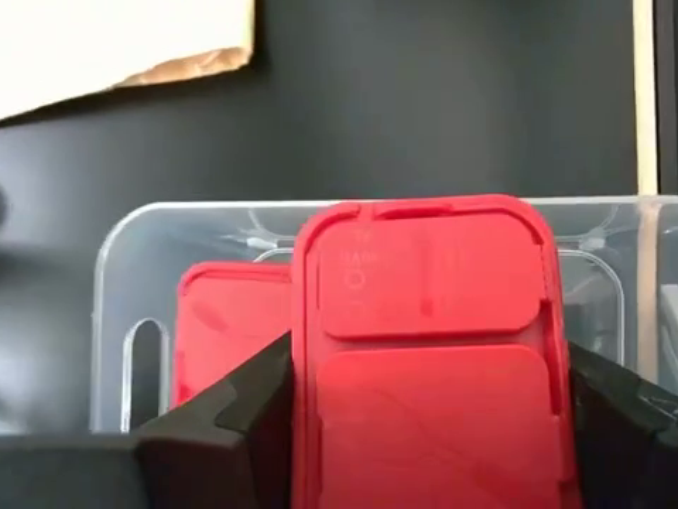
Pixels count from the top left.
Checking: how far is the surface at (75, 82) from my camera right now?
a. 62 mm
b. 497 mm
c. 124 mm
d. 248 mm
d
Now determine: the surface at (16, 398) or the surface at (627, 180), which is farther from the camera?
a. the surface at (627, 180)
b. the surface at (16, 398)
b
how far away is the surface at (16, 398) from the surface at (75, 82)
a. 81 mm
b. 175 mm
b
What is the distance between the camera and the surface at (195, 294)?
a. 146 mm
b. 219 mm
a
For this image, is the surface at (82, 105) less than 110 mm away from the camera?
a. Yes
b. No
b
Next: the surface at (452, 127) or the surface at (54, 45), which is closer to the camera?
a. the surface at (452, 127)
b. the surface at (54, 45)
a
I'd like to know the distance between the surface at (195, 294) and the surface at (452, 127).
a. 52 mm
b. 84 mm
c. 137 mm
c
